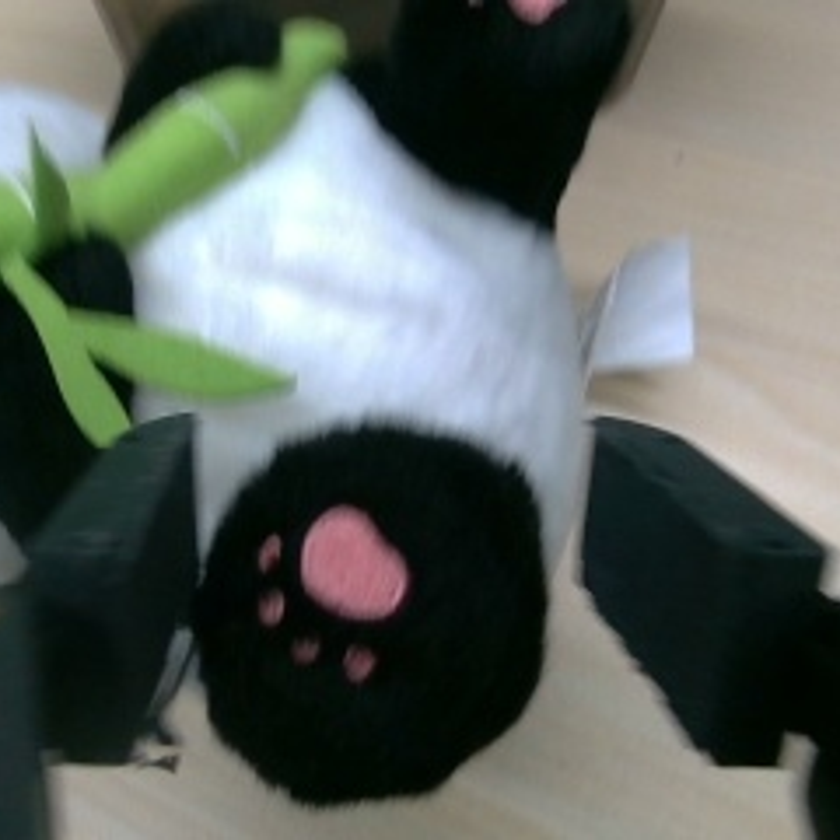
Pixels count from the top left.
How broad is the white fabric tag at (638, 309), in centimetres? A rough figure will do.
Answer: 3 centimetres
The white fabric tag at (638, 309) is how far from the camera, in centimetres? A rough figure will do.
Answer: 25 centimetres
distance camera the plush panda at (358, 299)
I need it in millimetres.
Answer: 132 millimetres
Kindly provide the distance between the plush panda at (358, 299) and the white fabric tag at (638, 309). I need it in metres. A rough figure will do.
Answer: 0.15 metres
